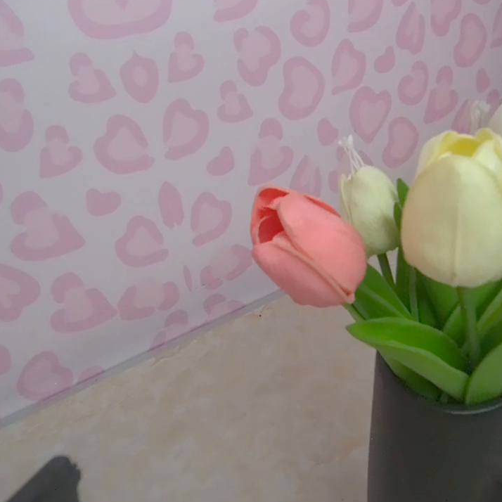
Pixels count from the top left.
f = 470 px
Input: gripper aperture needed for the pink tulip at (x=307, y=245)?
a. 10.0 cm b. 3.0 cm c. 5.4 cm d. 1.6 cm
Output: b.
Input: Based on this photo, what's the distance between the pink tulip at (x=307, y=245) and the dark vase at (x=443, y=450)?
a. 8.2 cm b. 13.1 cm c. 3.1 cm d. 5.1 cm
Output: b.
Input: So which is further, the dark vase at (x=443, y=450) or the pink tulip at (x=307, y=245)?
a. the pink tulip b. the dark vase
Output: b.
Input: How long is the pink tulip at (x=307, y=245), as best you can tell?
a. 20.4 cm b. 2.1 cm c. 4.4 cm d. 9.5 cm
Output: c.
